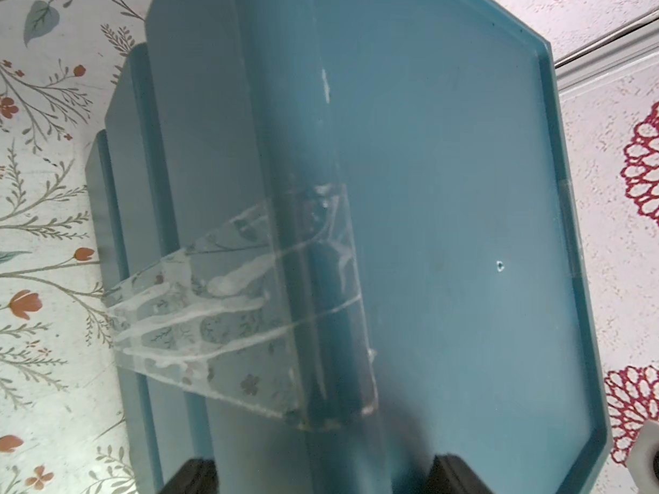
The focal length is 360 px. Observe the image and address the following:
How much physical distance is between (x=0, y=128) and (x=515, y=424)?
1.016 feet

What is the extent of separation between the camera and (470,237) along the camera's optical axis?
0.12 metres

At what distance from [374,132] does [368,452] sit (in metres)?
0.07

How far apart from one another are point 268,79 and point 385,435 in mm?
78

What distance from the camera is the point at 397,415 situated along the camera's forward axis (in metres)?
0.09

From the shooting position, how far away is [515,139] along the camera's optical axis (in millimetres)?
158

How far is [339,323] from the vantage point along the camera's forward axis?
0.07m

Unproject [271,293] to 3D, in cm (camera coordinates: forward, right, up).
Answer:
(7.9, -1.3, -1.0)

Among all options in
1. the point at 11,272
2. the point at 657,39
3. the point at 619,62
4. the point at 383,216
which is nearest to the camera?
the point at 383,216

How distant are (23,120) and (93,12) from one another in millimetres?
94

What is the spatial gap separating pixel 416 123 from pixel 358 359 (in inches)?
2.77

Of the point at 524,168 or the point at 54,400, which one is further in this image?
the point at 54,400

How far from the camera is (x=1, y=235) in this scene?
214mm

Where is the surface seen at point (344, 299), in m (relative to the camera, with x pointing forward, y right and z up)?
(0.074, 0.003, -0.010)

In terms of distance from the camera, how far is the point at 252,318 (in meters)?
0.09

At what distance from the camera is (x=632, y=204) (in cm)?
56.4

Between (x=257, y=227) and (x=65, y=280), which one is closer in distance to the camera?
(x=257, y=227)

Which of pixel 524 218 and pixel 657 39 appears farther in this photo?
pixel 657 39

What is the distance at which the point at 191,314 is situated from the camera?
0.377 ft

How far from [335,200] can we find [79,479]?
25.3 cm

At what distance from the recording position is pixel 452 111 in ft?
0.41

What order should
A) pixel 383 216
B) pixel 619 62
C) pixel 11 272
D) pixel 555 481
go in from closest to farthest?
pixel 383 216 < pixel 555 481 < pixel 11 272 < pixel 619 62

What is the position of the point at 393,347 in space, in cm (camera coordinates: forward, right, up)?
(8.9, 1.6, -2.4)
